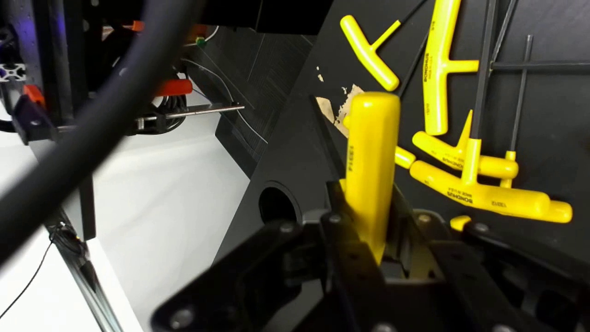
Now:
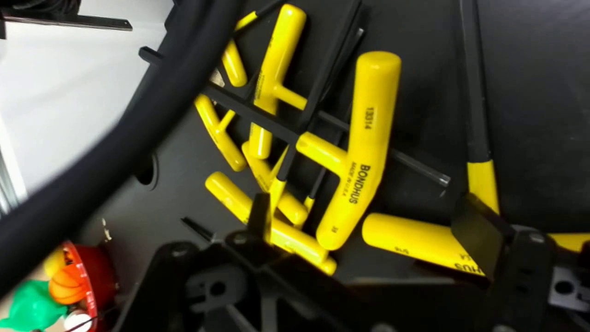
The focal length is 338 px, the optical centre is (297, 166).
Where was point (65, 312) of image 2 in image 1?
out of view
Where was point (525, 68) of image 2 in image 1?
out of view
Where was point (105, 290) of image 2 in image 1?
out of view
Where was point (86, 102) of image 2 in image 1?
[171, 214]
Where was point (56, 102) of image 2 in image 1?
[147, 220]
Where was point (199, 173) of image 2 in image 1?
hidden
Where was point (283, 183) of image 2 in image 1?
[478, 141]
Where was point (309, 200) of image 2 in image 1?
[510, 153]
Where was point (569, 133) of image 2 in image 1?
out of view
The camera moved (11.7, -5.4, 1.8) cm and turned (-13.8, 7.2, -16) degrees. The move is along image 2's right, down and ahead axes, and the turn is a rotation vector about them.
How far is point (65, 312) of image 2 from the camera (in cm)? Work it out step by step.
Match in image 1: out of view, so can't triangulate
Estimated depth ≈ 58.1 cm
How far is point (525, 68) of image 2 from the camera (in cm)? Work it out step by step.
Match in image 1: out of view, so can't triangulate
Estimated depth ≈ 14.5 cm
